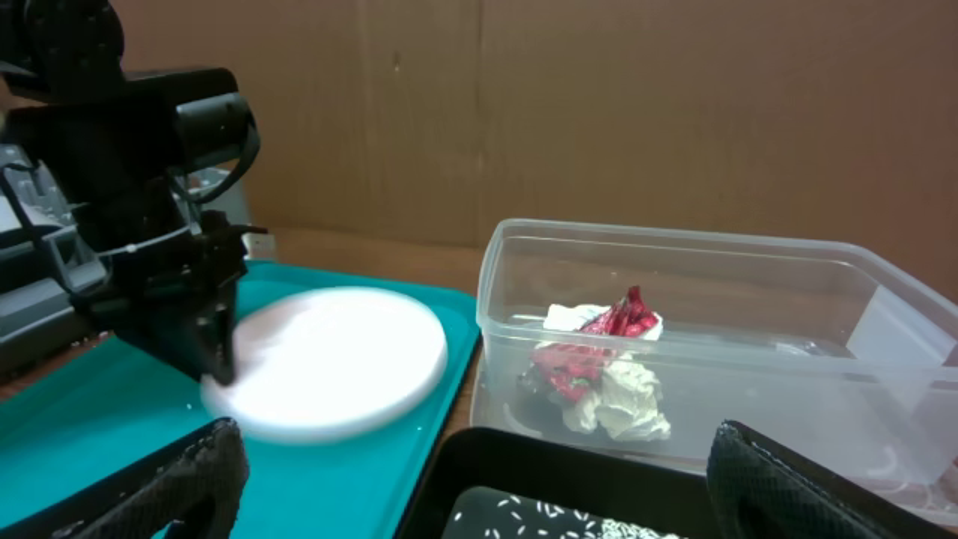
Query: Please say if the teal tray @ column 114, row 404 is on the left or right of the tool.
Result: Looks like left.
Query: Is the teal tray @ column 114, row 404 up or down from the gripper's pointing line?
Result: Go down.
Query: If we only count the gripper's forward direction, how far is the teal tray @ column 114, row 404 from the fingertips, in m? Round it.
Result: About 0.21 m.
